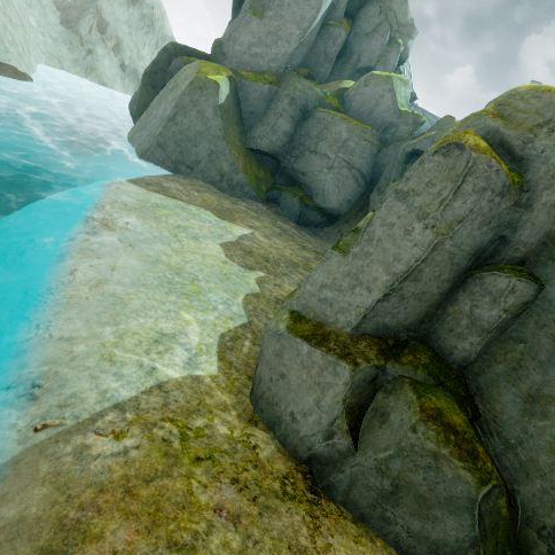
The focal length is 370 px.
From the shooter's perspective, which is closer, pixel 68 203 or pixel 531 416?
pixel 531 416

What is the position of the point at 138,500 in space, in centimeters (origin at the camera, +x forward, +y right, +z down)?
(387, -142, 224)

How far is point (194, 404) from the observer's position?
536 cm

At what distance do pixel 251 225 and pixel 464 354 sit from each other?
1156 centimetres

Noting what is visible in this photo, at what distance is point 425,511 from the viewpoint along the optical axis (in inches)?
166

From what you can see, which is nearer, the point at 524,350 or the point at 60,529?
the point at 60,529

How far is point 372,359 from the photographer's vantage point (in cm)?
496

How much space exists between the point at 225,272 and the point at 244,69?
49.1 ft

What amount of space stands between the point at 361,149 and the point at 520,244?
14905mm

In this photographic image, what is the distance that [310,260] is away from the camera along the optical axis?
48.3 ft

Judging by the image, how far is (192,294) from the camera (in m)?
8.35

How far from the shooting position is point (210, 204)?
50.7 ft

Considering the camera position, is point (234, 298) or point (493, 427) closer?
point (493, 427)

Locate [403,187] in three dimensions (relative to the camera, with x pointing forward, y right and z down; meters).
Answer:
(4.93, 1.68, -1.23)

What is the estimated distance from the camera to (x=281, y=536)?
4.07m

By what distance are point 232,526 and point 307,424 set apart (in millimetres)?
1580

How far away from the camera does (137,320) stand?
6653 mm

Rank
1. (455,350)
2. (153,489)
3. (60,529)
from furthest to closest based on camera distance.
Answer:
(455,350) → (153,489) → (60,529)

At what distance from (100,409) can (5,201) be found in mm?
19265

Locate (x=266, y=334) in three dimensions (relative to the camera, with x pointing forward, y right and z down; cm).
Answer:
(609, -19, 90)

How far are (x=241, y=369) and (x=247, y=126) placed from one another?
54.9 ft

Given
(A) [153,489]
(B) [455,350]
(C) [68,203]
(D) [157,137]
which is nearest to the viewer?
(A) [153,489]

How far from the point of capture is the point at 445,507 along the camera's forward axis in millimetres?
4095
